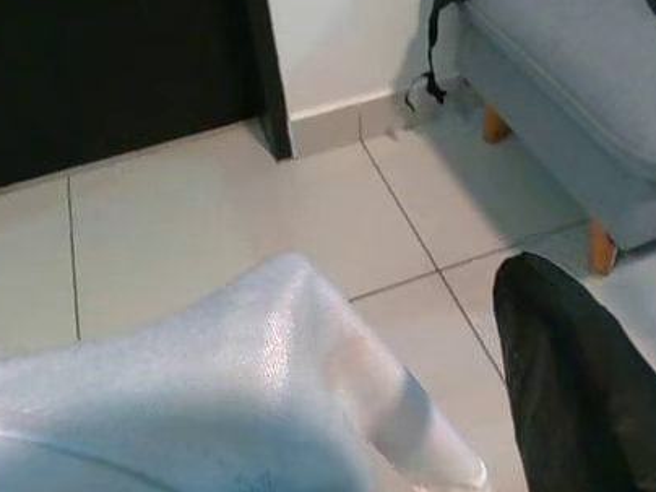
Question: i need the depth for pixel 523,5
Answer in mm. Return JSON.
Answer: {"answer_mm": 838}

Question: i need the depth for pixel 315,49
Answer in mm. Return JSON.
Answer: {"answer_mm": 1057}

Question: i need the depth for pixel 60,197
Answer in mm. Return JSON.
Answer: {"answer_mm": 1170}

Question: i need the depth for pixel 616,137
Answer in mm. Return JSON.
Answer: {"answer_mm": 710}

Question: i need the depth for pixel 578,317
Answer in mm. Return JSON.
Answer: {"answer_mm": 85}

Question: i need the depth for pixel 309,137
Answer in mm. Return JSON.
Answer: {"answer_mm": 1171}

